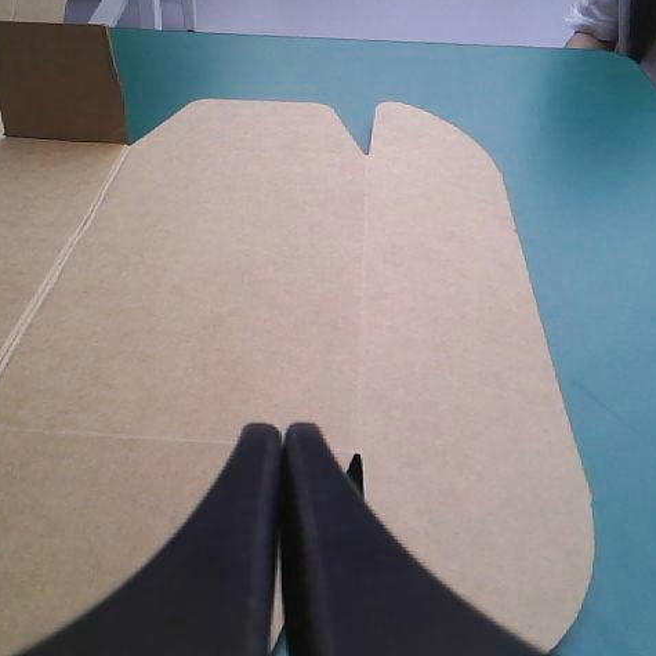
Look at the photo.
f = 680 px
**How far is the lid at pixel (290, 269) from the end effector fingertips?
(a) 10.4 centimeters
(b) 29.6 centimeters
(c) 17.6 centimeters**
b

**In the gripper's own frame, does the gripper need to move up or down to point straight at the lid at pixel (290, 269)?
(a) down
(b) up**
a

